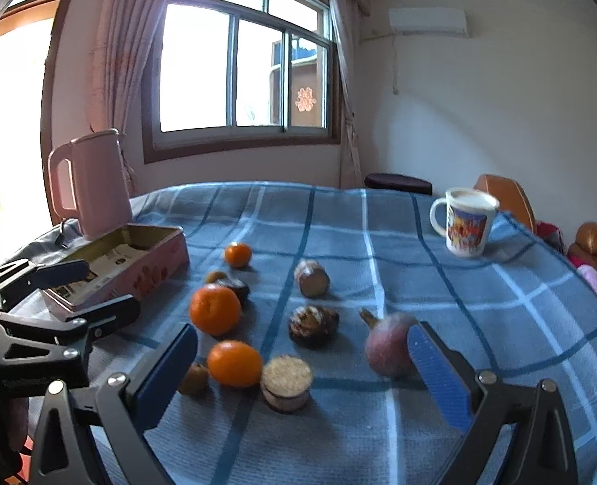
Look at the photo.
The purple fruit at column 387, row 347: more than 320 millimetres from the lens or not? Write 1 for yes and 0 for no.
0
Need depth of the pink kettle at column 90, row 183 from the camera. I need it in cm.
Around 38.9 centimetres.
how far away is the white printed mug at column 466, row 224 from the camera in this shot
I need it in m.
About 0.336 metres.
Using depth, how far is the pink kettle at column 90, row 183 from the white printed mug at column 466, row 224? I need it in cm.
My estimate is 70.1 centimetres.
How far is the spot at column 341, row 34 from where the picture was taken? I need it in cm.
Approximately 176.4 centimetres.
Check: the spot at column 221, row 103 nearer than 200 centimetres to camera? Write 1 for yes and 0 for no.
1
